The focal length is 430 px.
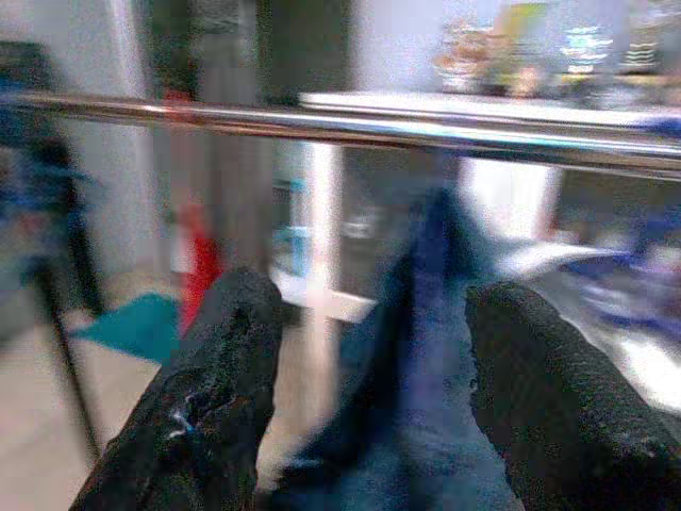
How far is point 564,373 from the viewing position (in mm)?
66

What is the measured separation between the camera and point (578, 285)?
24.2cm

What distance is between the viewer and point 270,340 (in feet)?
0.266

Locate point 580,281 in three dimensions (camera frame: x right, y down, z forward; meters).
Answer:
(0.136, 0.018, 0.241)

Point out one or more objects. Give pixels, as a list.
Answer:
- blue garment (427, 352)

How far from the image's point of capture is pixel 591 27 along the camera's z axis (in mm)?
792

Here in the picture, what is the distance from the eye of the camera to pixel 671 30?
758mm

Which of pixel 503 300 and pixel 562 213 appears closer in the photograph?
pixel 503 300

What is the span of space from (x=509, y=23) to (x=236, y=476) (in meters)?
0.975

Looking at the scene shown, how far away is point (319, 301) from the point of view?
892 mm

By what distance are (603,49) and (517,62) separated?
15.0 centimetres

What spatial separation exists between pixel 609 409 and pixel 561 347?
0.041 feet

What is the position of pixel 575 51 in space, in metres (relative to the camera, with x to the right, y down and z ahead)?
(0.444, -0.374, 0.801)

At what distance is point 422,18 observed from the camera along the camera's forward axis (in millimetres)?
939

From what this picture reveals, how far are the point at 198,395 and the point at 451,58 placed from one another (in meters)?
0.968

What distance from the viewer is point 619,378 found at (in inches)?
2.57

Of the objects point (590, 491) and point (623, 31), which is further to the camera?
point (623, 31)

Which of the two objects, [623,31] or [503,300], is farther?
[623,31]
